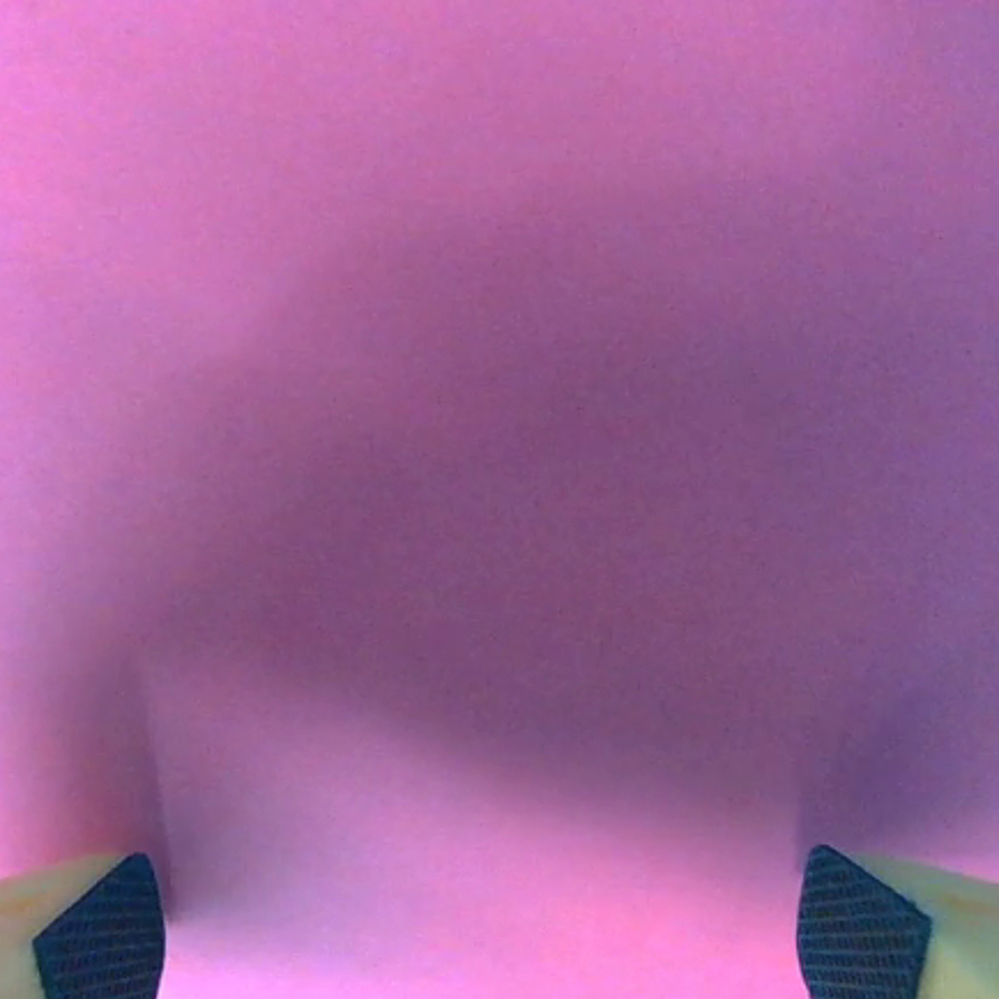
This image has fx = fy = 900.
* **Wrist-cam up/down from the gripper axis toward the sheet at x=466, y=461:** Up
